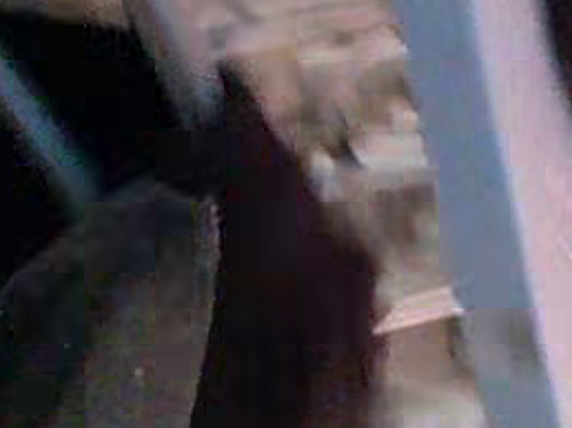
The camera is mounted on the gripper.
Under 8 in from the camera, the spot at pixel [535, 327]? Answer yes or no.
No
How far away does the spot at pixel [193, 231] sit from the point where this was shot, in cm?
About 9.4 cm
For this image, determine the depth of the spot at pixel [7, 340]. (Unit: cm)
About 7.2 cm
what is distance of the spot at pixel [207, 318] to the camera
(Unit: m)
About 0.100 m
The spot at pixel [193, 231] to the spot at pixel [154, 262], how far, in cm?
About 1.1 cm
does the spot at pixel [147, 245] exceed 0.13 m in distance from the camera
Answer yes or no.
No
